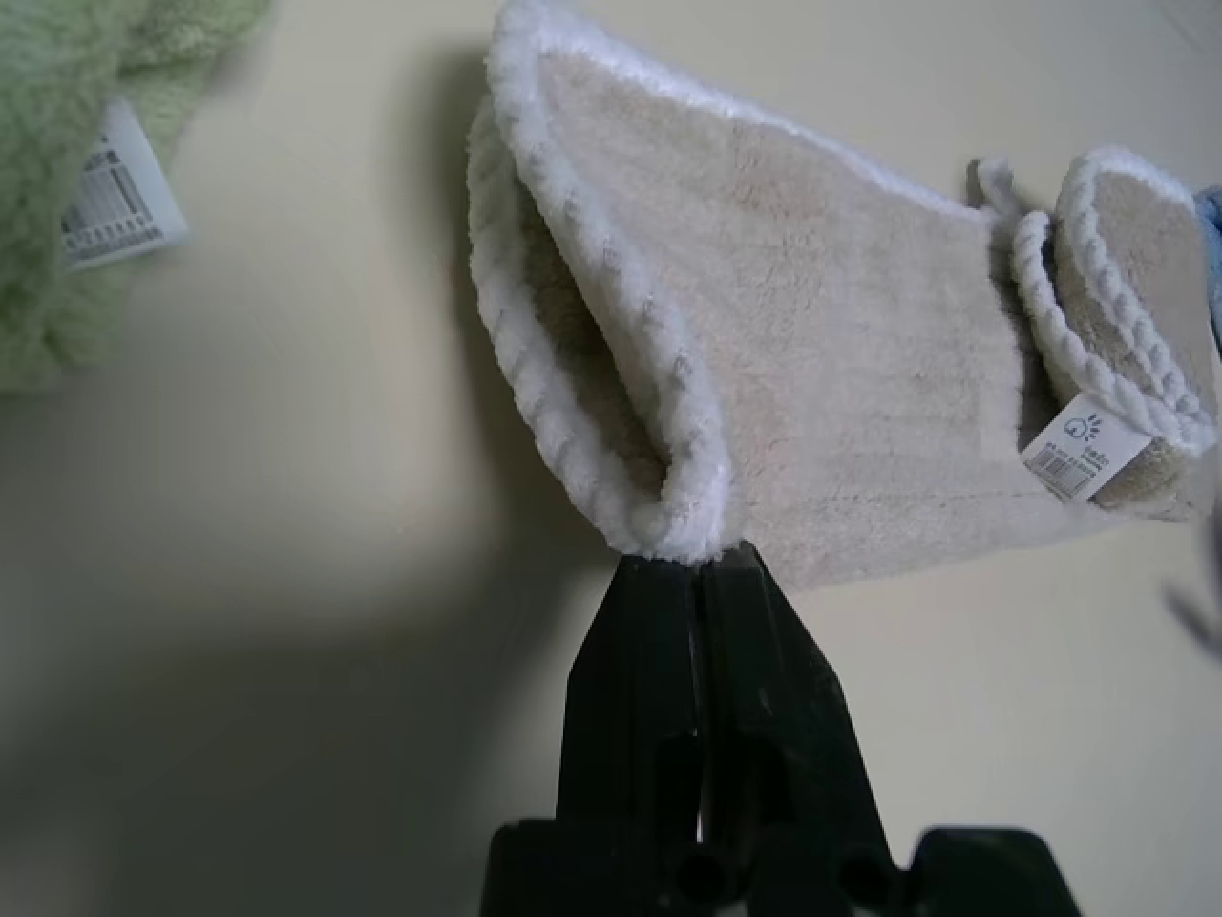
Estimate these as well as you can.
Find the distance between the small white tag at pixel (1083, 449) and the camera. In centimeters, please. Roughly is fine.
Looks like 26 cm.
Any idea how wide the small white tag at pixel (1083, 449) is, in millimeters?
It measures about 31 mm.
